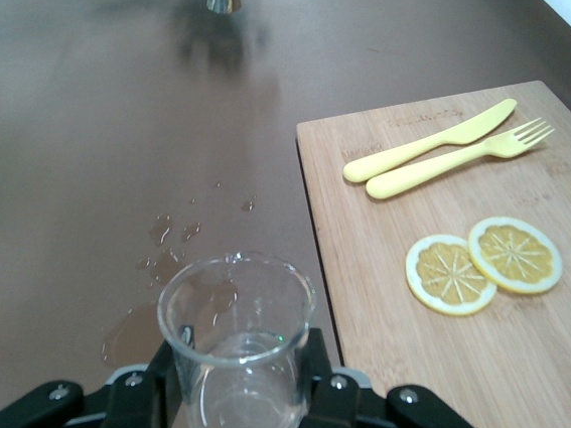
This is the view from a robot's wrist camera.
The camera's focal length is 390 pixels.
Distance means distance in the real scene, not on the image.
From point (x=169, y=48) to point (x=439, y=426) it is 55 centimetres.
Measured point to point, point (x=42, y=69) and point (x=394, y=292) are 56 centimetres apart.
Of point (x=30, y=36) and point (x=169, y=48), the more distant from the viewpoint is point (x=30, y=36).
The actual distance between point (x=473, y=81) and point (x=279, y=332) is close to 36 centimetres.
In the comparison between point (x=439, y=426) and point (x=279, y=332), the closer to the camera is point (x=439, y=426).
